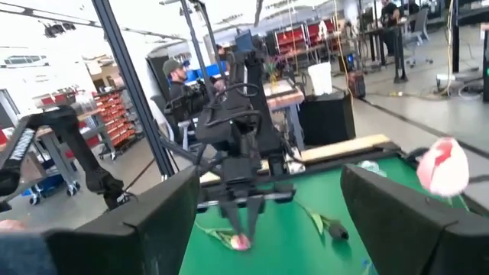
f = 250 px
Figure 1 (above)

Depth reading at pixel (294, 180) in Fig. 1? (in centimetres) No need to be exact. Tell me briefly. 80 centimeters.
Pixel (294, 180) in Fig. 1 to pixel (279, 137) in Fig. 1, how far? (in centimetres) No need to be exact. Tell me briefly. Best guess: 15 centimeters.
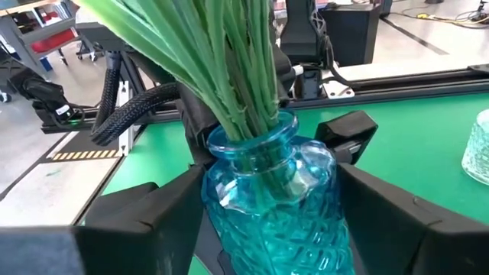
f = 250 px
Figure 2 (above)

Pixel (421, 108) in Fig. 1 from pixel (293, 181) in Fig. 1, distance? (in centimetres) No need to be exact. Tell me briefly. About 332 centimeters apart.
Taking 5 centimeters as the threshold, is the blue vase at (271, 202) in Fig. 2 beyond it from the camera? yep
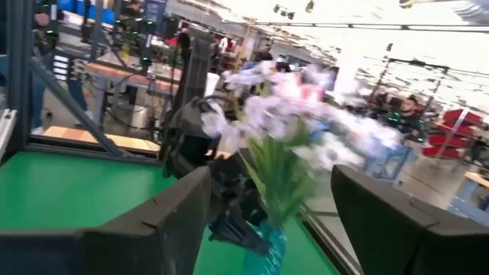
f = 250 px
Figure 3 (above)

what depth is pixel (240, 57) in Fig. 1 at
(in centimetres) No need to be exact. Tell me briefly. Maybe 60 centimeters.
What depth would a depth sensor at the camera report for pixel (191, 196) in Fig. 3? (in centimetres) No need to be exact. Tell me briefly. About 8 centimeters.
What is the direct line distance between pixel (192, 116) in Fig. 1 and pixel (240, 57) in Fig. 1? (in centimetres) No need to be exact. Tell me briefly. 190 centimeters or so.
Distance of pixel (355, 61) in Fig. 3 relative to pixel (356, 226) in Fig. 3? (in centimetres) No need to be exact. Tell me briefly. About 500 centimeters.
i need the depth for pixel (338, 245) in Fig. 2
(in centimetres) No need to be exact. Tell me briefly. Somewhere near 10 centimeters.
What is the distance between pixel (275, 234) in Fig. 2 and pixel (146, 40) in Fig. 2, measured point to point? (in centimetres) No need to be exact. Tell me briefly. Around 8 centimeters, point to point.
